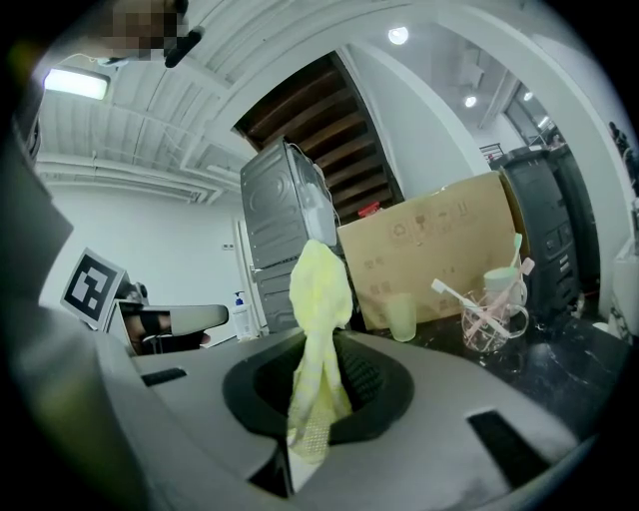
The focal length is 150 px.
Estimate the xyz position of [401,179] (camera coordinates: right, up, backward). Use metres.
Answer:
(0.991, 0.876, -1.598)

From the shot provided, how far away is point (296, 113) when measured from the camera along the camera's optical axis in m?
1.240

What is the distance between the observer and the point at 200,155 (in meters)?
1.316

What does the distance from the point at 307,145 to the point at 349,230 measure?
1562 millimetres

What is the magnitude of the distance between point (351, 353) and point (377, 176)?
82.88 inches

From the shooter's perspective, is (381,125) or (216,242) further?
(216,242)

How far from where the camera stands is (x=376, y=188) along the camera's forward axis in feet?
6.071

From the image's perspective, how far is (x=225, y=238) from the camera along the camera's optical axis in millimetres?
2252

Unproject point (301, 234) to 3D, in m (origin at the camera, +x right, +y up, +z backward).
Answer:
(-0.103, 0.092, -0.802)

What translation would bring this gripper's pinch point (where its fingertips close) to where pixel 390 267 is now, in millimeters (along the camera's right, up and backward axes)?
(198, 7, -278)

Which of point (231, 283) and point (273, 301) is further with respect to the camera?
point (231, 283)

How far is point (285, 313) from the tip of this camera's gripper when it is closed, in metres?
0.857

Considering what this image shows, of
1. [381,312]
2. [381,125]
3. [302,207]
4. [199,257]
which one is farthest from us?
[199,257]

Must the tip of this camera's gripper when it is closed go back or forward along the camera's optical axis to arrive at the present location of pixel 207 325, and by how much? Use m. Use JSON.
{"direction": "forward", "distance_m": 0.032}

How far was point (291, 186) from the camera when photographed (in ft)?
2.710

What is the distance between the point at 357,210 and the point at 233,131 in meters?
1.851

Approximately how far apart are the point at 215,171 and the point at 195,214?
30.96 inches

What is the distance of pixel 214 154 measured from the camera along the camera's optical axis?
1.502m

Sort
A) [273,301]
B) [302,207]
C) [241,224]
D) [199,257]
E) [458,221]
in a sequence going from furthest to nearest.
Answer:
1. [241,224]
2. [199,257]
3. [273,301]
4. [302,207]
5. [458,221]

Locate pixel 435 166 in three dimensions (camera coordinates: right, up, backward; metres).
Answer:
(0.674, 0.496, -0.680)

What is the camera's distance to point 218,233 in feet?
7.090

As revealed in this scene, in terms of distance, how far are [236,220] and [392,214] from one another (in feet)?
9.104

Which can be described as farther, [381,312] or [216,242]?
[216,242]

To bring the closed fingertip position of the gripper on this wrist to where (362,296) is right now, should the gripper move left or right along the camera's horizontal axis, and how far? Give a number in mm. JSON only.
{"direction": "right", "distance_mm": 133}

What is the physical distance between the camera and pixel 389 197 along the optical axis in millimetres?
1913

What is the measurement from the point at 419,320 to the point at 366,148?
1.751 m

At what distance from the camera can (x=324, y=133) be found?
138.3cm
